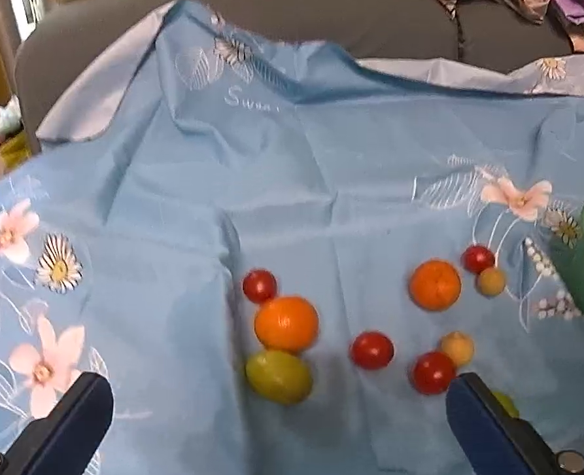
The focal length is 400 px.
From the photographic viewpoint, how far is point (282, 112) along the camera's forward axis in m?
0.57

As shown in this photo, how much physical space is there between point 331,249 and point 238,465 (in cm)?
21.2

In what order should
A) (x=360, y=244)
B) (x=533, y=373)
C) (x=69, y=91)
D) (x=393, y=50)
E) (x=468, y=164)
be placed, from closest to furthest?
(x=533, y=373) < (x=360, y=244) < (x=468, y=164) < (x=69, y=91) < (x=393, y=50)

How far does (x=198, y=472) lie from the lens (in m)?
0.21

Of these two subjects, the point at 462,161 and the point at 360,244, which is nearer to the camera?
the point at 360,244

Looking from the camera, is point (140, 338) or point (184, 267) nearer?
point (140, 338)

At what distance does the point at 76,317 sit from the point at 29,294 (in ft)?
0.20

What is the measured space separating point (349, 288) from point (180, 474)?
199mm

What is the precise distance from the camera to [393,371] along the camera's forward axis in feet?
0.90

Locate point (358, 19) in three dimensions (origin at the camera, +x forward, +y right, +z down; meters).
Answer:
(0.573, 0.108, -0.351)

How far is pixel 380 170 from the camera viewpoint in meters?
0.43

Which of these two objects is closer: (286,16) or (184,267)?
(184,267)

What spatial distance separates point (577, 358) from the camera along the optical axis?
0.24 meters

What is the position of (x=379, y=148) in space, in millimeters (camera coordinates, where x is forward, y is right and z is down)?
(489, 110, -113)

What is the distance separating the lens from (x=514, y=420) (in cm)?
7.7

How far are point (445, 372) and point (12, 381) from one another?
332mm

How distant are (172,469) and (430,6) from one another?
2.423 feet

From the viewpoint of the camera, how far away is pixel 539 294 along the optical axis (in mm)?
295

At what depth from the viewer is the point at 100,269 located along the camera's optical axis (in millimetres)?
334

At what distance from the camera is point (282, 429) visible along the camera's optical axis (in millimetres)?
241

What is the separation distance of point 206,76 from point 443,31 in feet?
1.35

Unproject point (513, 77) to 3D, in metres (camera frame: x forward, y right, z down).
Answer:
(0.571, 0.377, -0.278)

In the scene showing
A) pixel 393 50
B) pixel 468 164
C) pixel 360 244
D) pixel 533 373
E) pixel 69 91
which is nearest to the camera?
pixel 533 373
